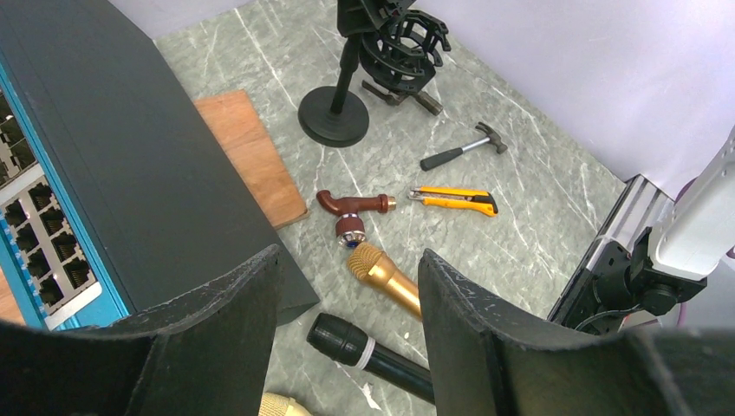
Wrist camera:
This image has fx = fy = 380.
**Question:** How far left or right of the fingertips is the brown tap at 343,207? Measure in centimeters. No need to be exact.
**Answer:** left 3 centimetres

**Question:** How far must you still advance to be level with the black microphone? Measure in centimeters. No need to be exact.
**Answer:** 7 centimetres

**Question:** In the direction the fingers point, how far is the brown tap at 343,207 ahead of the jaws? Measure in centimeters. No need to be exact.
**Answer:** 24 centimetres

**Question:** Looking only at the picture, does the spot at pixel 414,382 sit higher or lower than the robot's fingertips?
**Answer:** lower

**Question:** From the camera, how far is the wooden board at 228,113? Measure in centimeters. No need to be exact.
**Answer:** 53 centimetres

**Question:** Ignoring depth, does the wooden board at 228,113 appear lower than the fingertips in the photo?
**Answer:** no

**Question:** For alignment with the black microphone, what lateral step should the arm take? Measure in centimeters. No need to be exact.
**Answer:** left 3 centimetres

